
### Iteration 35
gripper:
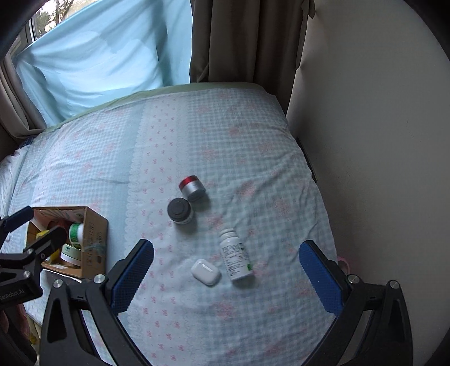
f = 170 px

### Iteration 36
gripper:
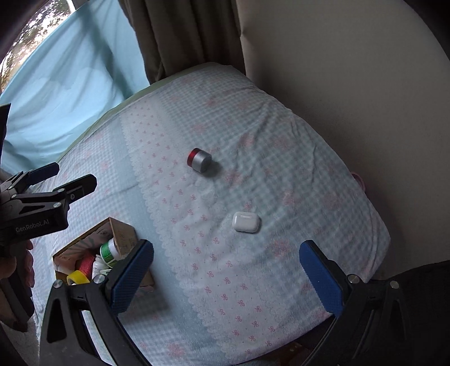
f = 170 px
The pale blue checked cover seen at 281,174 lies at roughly 40.8cm from the camera.
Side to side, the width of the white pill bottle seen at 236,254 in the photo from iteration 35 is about 4.9cm.
